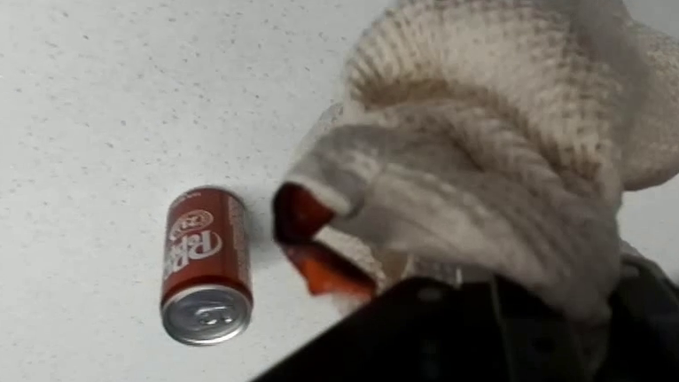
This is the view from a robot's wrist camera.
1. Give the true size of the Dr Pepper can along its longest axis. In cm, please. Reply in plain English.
Physically, the Dr Pepper can is about 11.3 centimeters in length.
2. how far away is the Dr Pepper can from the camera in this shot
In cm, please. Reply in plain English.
The range from the camera to the Dr Pepper can is 40.3 centimeters.
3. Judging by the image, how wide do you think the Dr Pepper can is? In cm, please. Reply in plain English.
In reality, the Dr Pepper can is 5.3 centimeters wide.
